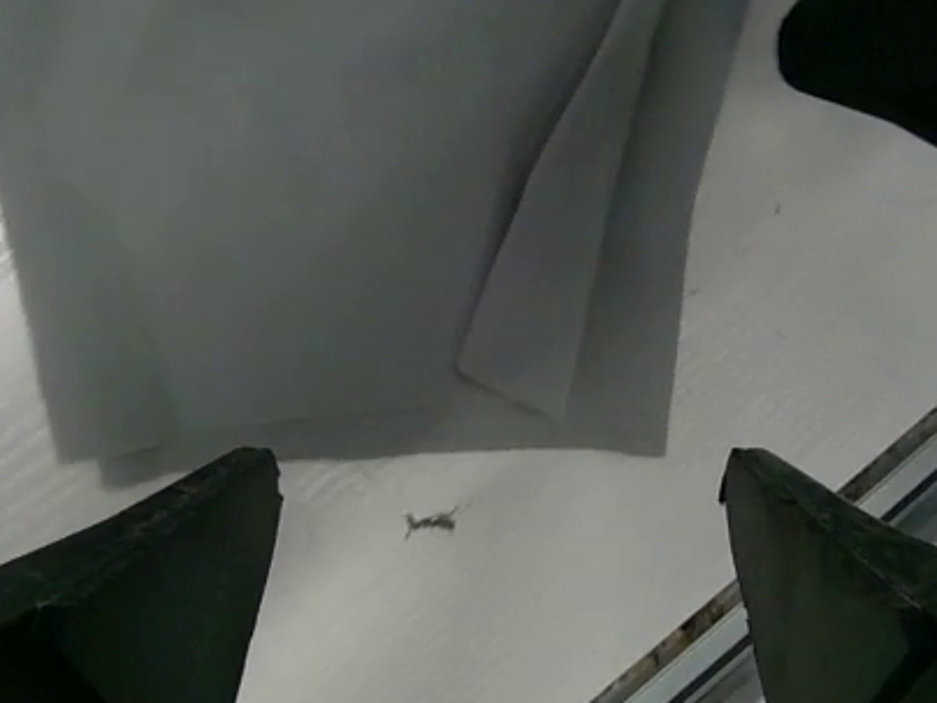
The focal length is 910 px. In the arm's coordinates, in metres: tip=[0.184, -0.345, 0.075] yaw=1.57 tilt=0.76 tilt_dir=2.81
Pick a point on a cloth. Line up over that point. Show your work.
Cloth: pixel (351, 75)
Spot straight below the gripper: (427, 389)
Gap right in the image ~ -0.015 m
Gap up in the image ~ 0.069 m
Image right, in the arm's axes = (cos(yaw), sin(yaw)) = (cos(1.57), sin(1.57)) = (0.001, 1.000)
Image up, in the arm's axes = (-sin(yaw), cos(yaw)) = (-1.000, 0.001)
Move = gap right * image right + gap up * image up = -0.015 * (0.001, 1.000) + 0.069 * (-1.000, 0.001) = (-0.069, -0.015) m
New position = tip + move = (0.184, -0.345) + (-0.069, -0.015) = (0.115, -0.360) m
Length of the move = sqrt((-0.069)**2 + (-0.015)**2) = 0.071 m
Already lined up (within 0.02 m)? 0.071 >= 0.02, so no
